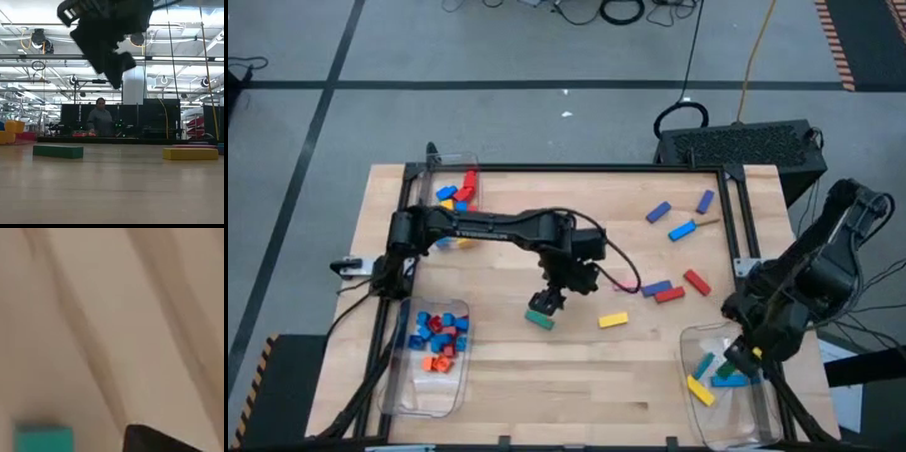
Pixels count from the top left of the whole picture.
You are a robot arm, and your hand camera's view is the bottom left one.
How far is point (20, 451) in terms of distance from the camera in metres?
0.214

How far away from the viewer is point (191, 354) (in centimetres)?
27.2

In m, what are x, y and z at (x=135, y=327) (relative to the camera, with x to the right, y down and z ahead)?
(0.010, -0.006, 0.256)

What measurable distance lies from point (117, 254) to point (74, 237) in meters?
0.023

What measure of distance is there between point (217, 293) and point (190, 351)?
33 millimetres

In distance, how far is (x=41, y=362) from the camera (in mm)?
232

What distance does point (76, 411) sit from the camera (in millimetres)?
241

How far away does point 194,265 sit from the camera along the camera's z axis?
0.272 meters

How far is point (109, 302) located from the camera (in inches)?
9.81

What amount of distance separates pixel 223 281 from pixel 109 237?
0.068 meters

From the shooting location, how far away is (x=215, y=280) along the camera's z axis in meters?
0.279

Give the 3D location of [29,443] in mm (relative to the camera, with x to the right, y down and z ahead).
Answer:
(-36, 46, 213)

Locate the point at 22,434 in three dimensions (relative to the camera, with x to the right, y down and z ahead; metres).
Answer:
(-0.039, 0.042, 0.214)

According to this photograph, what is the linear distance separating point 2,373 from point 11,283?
0.138 ft

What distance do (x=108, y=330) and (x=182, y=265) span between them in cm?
5.3

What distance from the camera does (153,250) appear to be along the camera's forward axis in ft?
0.856

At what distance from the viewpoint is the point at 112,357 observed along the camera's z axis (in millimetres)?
250

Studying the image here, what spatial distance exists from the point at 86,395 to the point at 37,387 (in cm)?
2.6
